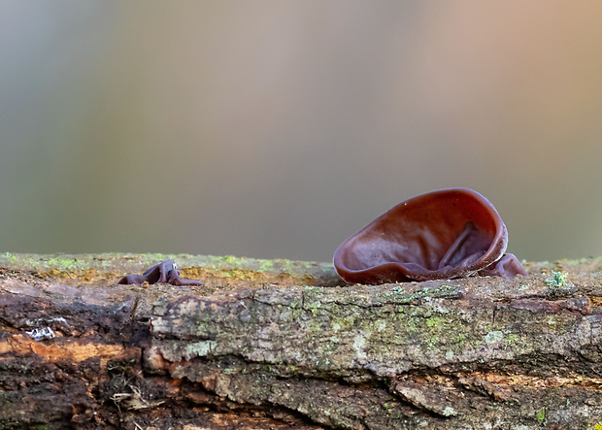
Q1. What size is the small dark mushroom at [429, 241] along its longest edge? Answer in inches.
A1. 1.6 in

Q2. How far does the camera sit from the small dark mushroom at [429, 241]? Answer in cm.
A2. 18.9 cm

